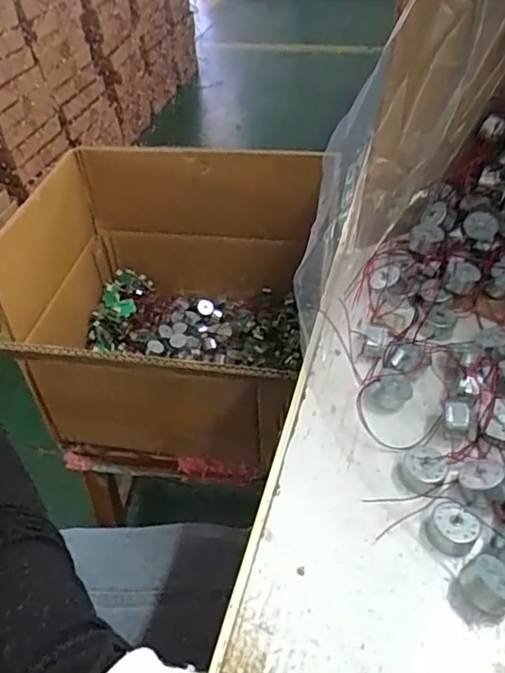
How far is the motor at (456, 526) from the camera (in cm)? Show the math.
Endpoints: (429, 515), (474, 543)
Real size ≈ 2.7 cm
Size in the image = √((474 − 429)² + (543 − 515)²) = 53 px
Focal length ≈ 580 px
Distance from the camera = focal length × real size / size in the image = 580 × 2.7 / 53 = 29.5 cm
